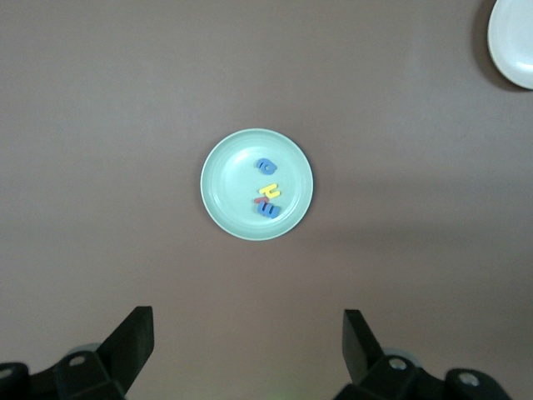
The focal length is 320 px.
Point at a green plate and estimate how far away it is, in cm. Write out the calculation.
Pixel: (229, 184)
Edges: (200, 184), (313, 184)
Apparent size = 313 - 200 = 113 px
True size ≈ 20.2 cm
Distance = focal length · true size / apparent size = 320 · 20.2 / 113 = 57.2 cm
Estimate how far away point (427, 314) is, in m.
0.65
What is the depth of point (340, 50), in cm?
55.8
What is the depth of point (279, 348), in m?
0.66
